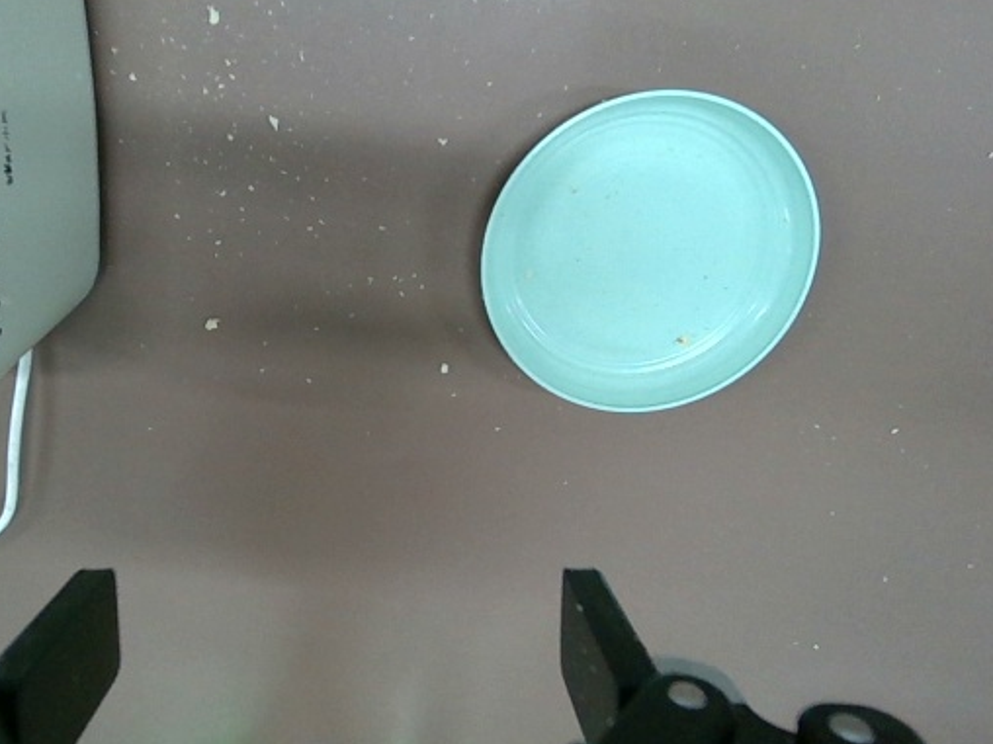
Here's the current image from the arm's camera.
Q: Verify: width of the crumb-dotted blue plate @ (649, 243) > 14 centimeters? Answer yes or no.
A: Yes
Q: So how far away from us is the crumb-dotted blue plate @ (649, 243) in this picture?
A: 46.3 centimeters
